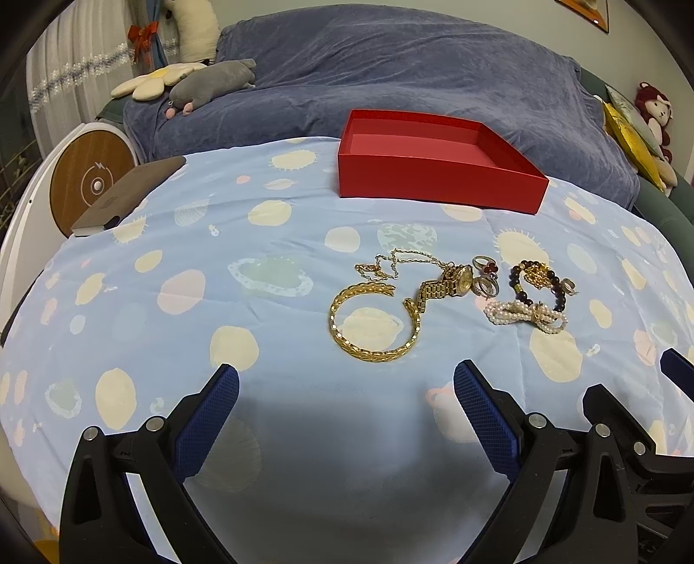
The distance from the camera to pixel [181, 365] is 149mm.
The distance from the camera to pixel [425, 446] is 121mm.
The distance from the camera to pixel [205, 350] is 158mm.
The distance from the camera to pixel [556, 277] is 194mm.
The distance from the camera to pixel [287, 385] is 145mm.
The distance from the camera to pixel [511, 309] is 174mm.
